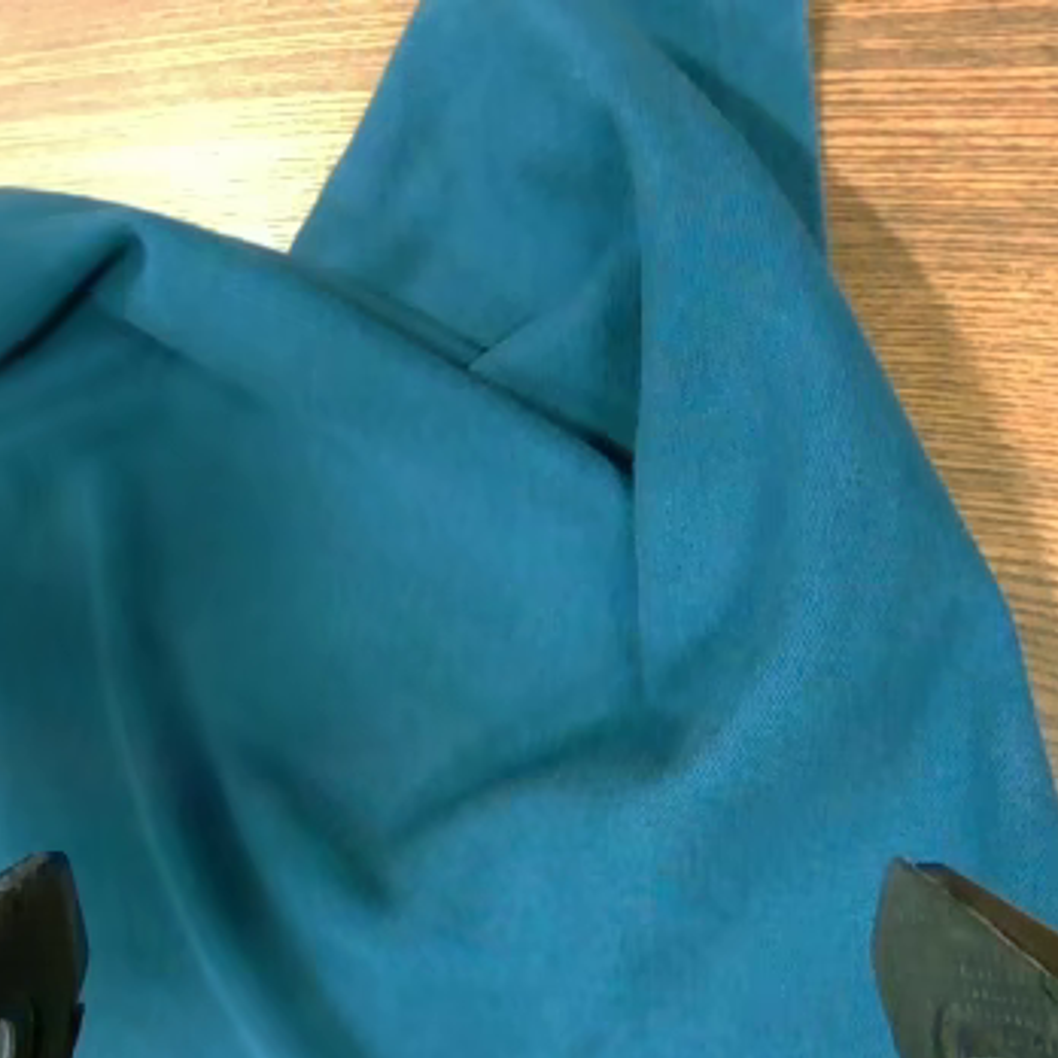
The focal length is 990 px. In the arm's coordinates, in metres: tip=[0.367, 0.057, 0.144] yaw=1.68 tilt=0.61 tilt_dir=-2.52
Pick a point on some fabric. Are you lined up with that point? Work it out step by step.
Fabric: pixel (372, 579)
Where the gripper would land if lowered vertically: (697, 752)
Error right in the image ≈ -0.091 m
Error up in the image ≈ 0.041 m
Image right, in the arm's axes = (cos(yaw), sin(yaw)) = (cos(1.68), sin(1.68)) = (-0.109, 0.994)
Image up, in the arm's axes = (-sin(yaw), cos(yaw)) = (-0.994, -0.109)
Move = error right × image right + error up × image up = -0.091 × (-0.109, 0.994) + 0.041 × (-0.994, -0.109) = (-0.031, -0.095) m
Target = tip + move = (0.367, 0.057) + (-0.031, -0.095) = (0.336, -0.038) m
Length of the move = √((-0.031)² + (-0.095)²) = 0.100 m
Lined up (within 0.02 m)? 0.100 ≥ 0.02, so no
